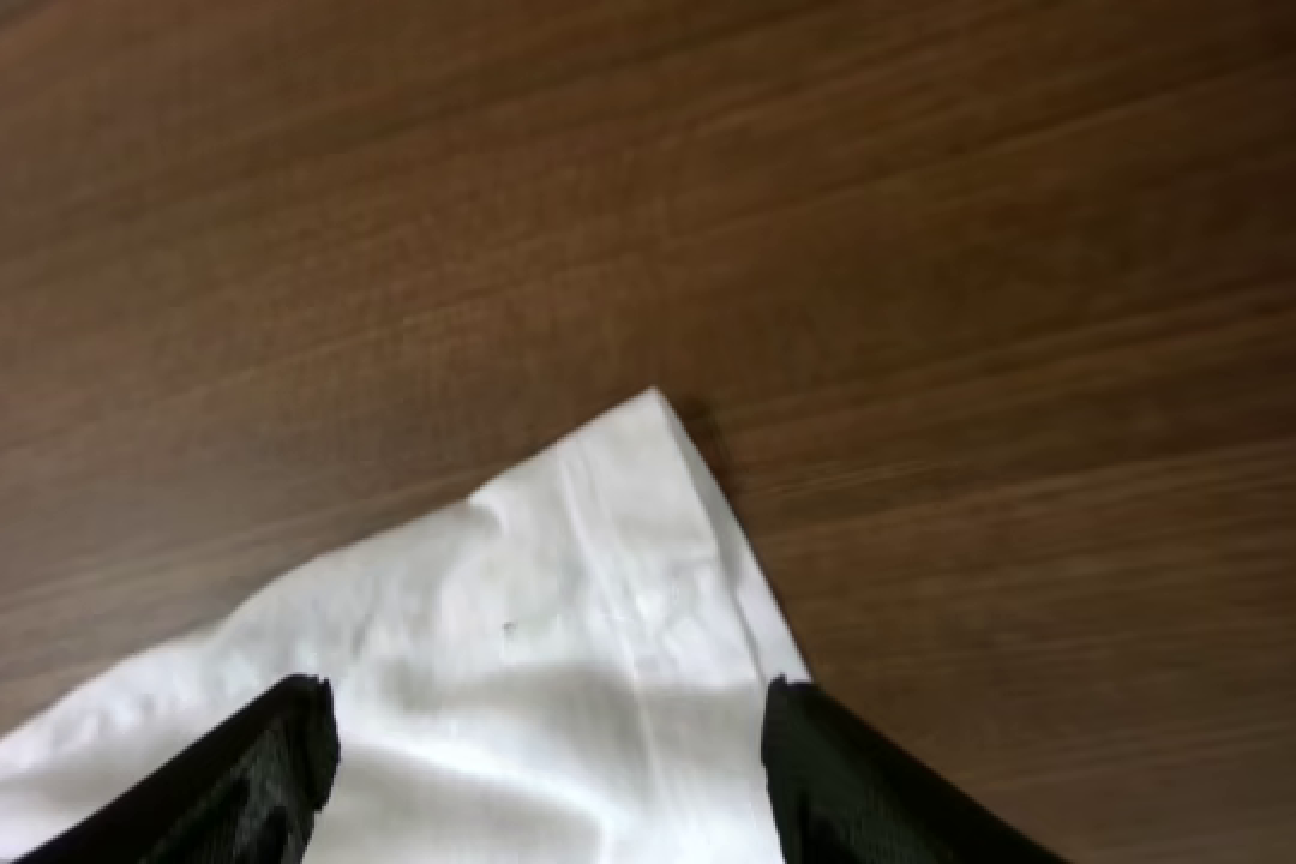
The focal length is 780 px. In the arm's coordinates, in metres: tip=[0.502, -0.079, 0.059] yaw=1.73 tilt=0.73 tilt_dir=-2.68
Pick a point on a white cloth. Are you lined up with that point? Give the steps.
White cloth: at (543, 637)
Where the gripper would land if lowered straight down: (638, 685)
Gap right in the image ≈ -0.021 m
Gap up in the image ≈ 0.009 m
Image right, in the arm's axes = (cos(yaw), sin(yaw)) = (cos(1.73), sin(1.73)) = (-0.159, 0.987)
Image up, in the arm's axes = (-sin(yaw), cos(yaw)) = (-0.987, -0.159)
Move = gap right × image right + gap up × image up = -0.021 × (-0.159, 0.987) + 0.009 × (-0.987, -0.159) = (-0.006, -0.022) m
New position = tip + move = (0.502, -0.079) + (-0.006, -0.022) = (0.496, -0.101) m
Length of the move = √((-0.006)² + (-0.022)²) = 0.023 m
Lined up (within 0.02 m)? 0.023 ≥ 0.02, so no
